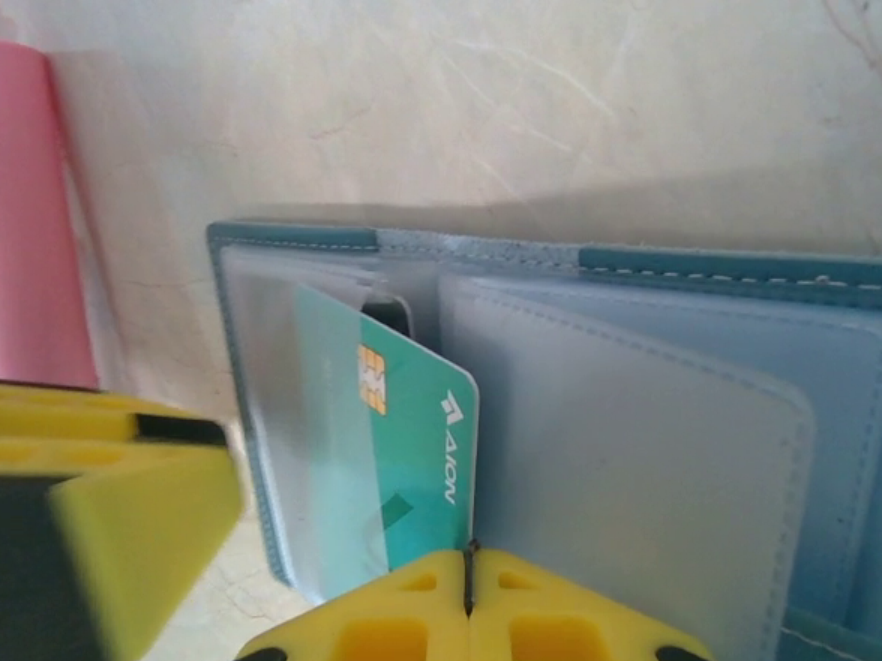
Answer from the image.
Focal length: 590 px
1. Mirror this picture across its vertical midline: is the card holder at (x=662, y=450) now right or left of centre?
left
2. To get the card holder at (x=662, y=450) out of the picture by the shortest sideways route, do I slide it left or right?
right
